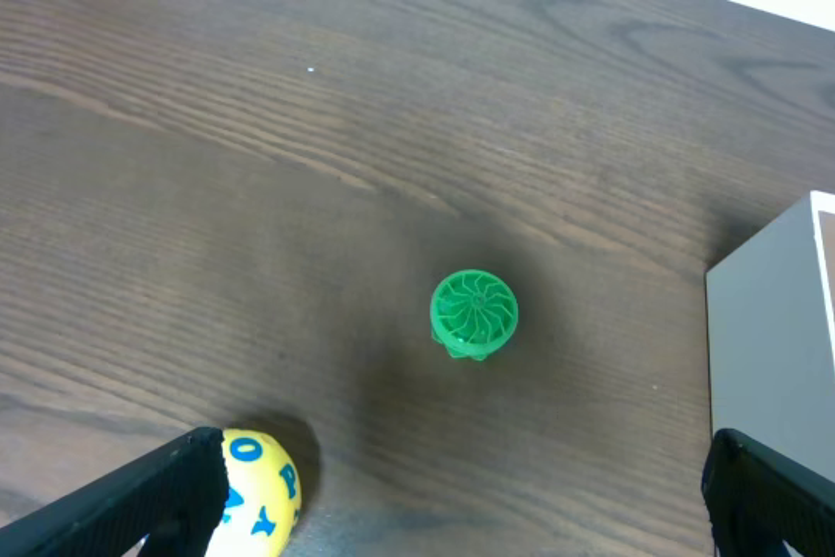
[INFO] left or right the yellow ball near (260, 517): left
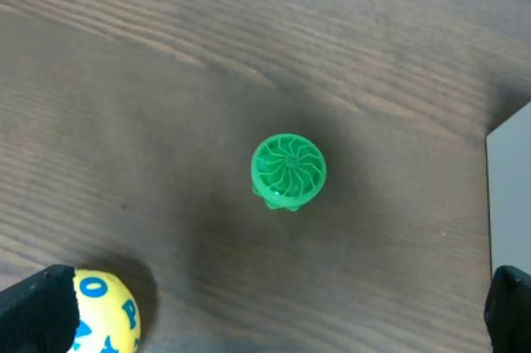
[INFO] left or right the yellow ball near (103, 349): left
